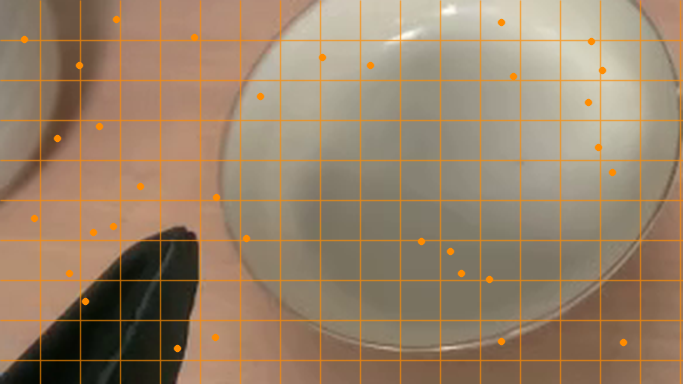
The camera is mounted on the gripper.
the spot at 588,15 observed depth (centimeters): 25.8
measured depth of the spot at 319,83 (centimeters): 29.4
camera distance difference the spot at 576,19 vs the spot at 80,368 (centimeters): 16.5
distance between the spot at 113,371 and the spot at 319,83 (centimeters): 20.9
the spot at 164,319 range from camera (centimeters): 11.2
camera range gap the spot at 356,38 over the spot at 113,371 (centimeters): 20.0
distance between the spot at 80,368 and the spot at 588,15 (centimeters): 21.5
